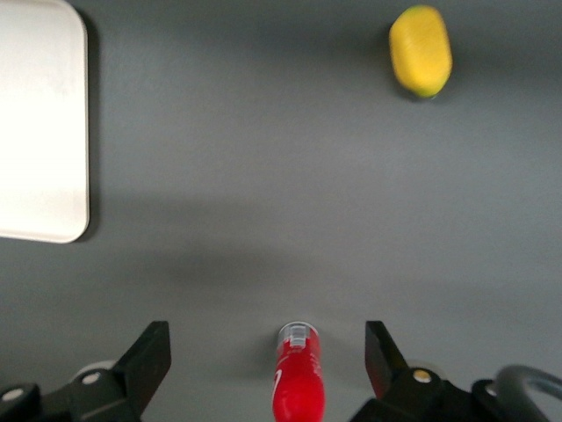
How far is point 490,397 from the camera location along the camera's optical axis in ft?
0.283

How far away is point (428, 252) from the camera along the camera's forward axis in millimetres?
405

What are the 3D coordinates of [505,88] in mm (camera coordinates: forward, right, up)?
(367, 241, 135)

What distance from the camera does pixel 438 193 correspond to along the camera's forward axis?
0.391 metres

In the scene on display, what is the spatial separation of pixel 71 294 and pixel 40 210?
11.2 cm

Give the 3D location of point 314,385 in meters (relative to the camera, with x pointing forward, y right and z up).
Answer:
(0.328, 0.029, -0.170)

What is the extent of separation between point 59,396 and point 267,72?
344 millimetres

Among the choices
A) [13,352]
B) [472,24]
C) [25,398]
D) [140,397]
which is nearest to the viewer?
[25,398]

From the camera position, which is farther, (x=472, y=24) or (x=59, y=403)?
(x=472, y=24)

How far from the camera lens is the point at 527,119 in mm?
373

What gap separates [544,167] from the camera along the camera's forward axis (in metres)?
0.382

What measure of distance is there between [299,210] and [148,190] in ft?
0.587

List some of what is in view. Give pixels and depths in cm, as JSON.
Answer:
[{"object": "bottle", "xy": [299, 374], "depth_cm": 33.4}]

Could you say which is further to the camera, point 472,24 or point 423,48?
point 472,24

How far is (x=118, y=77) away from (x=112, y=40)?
39 mm

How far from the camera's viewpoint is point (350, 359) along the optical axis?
43.6 cm

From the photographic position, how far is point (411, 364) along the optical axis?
17.15 inches

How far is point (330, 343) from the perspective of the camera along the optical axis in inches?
17.01
